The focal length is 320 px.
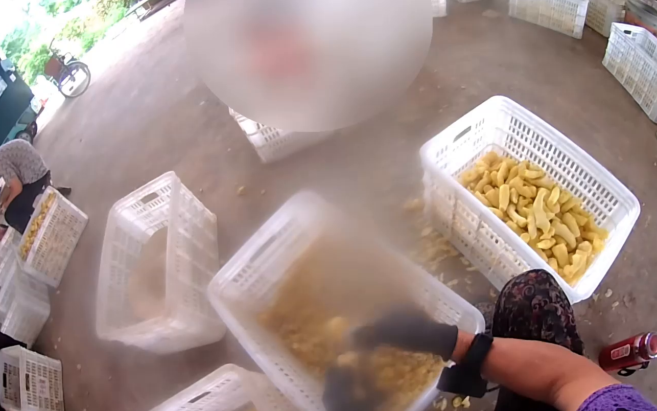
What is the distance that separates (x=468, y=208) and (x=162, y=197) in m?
0.987

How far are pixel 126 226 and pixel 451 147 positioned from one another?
1.145 metres

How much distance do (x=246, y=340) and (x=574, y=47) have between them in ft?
6.409

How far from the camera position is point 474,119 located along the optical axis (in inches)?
30.80

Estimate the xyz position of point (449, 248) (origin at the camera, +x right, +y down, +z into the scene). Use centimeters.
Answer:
(33.5, 11.9, 82.6)

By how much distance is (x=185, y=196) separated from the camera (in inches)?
36.28

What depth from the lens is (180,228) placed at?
0.874 metres

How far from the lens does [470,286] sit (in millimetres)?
809

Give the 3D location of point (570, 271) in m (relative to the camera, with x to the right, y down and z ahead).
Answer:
(0.590, 0.154, 0.589)

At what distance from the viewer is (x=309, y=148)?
1.177m

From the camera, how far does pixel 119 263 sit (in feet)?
3.105

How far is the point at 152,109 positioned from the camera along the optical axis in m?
1.884

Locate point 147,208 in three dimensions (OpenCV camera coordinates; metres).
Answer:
(-0.692, 0.004, 1.056)

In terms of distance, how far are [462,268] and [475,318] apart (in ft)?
1.091

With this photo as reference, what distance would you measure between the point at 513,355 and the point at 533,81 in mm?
1201

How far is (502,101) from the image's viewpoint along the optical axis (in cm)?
74.2

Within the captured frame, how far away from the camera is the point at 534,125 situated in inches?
27.46
